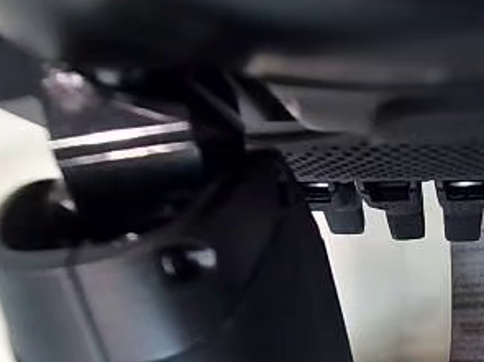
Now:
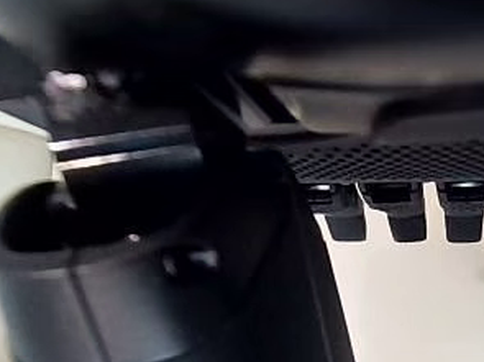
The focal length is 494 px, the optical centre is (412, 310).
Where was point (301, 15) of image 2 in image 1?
on the gripper
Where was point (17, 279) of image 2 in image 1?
on the gripper
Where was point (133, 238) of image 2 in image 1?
on the gripper
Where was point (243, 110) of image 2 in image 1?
on the gripper
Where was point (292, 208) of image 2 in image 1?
on the gripper
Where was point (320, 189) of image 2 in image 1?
on the gripper
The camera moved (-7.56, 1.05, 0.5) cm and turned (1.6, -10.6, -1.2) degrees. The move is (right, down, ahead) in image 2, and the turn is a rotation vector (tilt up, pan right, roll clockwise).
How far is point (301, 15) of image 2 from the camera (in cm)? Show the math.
Same point in image 1: it moves with the camera, so can't triangulate
Depth ≈ 4.0 cm
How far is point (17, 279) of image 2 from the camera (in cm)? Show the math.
Same point in image 1: it moves with the camera, so can't triangulate
Depth ≈ 4.4 cm
